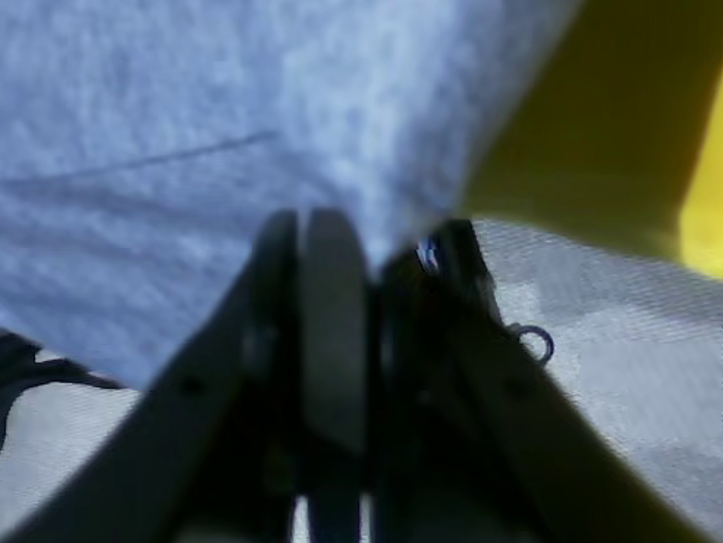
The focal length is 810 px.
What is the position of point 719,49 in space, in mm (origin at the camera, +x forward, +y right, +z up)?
(142, 62, 38)

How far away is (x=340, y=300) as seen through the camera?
95 millimetres

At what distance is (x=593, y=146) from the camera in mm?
153

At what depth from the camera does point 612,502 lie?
0.222 feet

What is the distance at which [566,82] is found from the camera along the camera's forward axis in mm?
152

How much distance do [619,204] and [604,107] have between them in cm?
1.8

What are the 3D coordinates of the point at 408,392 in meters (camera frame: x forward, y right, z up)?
(0.091, 0.005, -0.014)

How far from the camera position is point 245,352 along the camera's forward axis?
0.296 feet

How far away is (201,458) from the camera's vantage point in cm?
7.5

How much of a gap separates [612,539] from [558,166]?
0.339 ft

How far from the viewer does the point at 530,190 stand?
0.159 m

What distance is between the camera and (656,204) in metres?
0.152

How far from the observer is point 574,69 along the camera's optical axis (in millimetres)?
151

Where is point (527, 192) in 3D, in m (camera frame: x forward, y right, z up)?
(0.159, 0.032, 0.015)
